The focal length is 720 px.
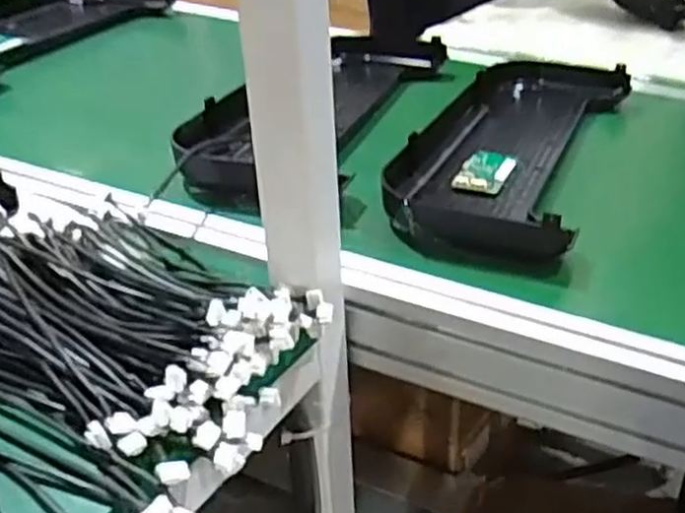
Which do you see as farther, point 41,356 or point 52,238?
point 52,238

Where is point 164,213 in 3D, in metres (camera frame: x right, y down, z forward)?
(-0.146, -0.036, 0.684)

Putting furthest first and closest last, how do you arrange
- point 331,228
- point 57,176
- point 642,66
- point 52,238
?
1. point 642,66
2. point 57,176
3. point 52,238
4. point 331,228

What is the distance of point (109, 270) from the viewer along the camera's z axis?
589 millimetres

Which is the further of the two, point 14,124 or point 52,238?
point 14,124

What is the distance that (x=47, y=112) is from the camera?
1.049 m

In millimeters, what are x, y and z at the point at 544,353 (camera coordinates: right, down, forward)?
(151, 72, 515)

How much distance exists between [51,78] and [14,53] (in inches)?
7.19

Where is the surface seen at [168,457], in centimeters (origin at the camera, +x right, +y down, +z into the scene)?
(-9.3, 11.4, 43.4)

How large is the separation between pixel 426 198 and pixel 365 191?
0.060 m

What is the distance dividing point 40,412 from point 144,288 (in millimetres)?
119

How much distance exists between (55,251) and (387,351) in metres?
0.256

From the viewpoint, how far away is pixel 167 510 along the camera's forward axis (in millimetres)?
385

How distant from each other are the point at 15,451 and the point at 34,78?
0.701 m

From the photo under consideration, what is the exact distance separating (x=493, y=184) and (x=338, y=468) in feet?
1.013

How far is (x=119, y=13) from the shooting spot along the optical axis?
135.4 centimetres

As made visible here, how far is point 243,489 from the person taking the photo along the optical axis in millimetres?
1321

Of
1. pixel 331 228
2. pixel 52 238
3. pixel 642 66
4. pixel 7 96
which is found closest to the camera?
pixel 331 228

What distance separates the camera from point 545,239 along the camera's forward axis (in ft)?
1.879

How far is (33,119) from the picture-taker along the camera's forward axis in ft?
3.418

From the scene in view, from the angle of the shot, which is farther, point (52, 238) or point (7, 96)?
point (7, 96)

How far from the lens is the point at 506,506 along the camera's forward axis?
1.125 m

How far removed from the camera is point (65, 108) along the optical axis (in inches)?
41.60
